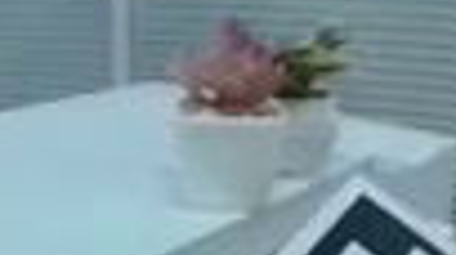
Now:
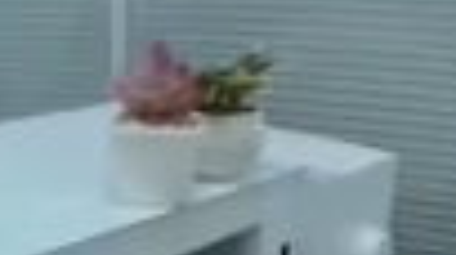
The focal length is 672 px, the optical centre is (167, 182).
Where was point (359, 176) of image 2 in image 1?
[427, 165]
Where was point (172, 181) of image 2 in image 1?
[251, 179]
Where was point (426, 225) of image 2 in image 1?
hidden
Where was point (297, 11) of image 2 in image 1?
out of view
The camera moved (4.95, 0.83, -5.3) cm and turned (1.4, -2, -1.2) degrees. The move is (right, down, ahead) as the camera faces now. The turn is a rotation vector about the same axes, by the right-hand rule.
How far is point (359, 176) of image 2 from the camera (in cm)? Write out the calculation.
Match in image 1: (427, 165)
Lens distortion: too large to triangulate
Depth by eye ≈ 49.3 cm
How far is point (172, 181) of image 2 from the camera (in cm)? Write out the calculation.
Match in image 1: (251, 179)
Lens distortion: small
Without the rotation = (251, 179) rotated by (-1.4, 2, 1.2) degrees = (275, 197)
Parallax in x = 275 − 172 = 103 px
Pixels from centre = 275 − 167 = 108 px
Depth = (focal length × move right − pixels from centre × move ahead) / parallax = (672 × 4.95 − 108 × (-5.3)) / 103 = (3326.4 − (-572.4)) / 103 = 3898.8 / 103 = 37.9 cm
